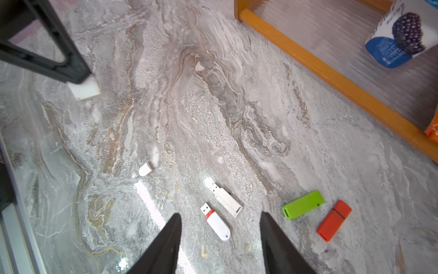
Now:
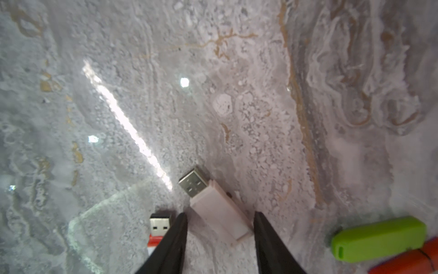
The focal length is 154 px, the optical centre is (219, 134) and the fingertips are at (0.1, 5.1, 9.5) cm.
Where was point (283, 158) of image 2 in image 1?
[246, 173]
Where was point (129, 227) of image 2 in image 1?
[192, 218]
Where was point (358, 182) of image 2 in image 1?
[280, 178]
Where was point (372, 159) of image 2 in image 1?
[280, 167]
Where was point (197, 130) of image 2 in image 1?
[214, 170]
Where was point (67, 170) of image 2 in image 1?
[172, 194]
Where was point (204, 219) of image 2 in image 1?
[221, 203]
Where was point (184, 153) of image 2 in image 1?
[210, 179]
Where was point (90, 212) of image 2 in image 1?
[178, 212]
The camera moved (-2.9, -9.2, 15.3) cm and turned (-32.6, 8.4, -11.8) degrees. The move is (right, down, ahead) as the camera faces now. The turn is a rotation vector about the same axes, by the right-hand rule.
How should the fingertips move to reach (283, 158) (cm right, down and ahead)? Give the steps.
In image 1: (246, 173)
Lens distortion: small
Corrected for the turn = (246, 173) rotated by (32.6, -8.4, 11.8) degrees = (224, 86)
Shift in y = 86 - 158 = -72 px
Pixels from centre = 86 - 134 = -48 px
Depth = (focal length * move down - pixels from centre * move ahead) / shift = (154 * (-9.2) - (-48) * 15.3) / (-72) = (-1416.8 - (-734.4)) / (-72) = -682.4 / (-72) = 9.5 cm
Right of the camera = (x - centre x) * depth / focal length = (283 - 219) * 9.5 / 154 = 3.9 cm
Down from the camera = (y - centre y) * depth / focal length = (158 - 134) * 9.5 / 154 = 1.5 cm
Offset = (right, down, depth) - fingertips = (3.9, 1.5, 9.5) - (0.1, 5.1, 9.5) = (3.8, -3.6, 0.0) cm
Would the fingertips close on that exact spot? no
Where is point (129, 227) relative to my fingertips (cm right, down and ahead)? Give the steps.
In image 1: (192, 218)
Lens distortion: small
Corrected for the turn = (192, 218) rotated by (32.6, -8.4, 11.8) degrees = (165, 116)
Shift in y = 116 - 227 = -111 px
Pixels from centre = 116 - 134 = -18 px
Depth = (focal length * move down - pixels from centre * move ahead) / shift = (154 * (-9.2) - (-18) * 15.3) / (-111) = (-1416.8 - (-275.4)) / (-111) = -1141.4 / (-111) = 10.3 cm
Right of the camera ≈ -6.0 cm
Down from the camera ≈ 5.8 cm
Offset = (right, down, depth) - fingertips = (-6.0, 5.8, 10.3) - (0.1, 5.1, 9.5) = (-6.1, 0.7, 0.8) cm
Would the fingertips close on that exact spot? no
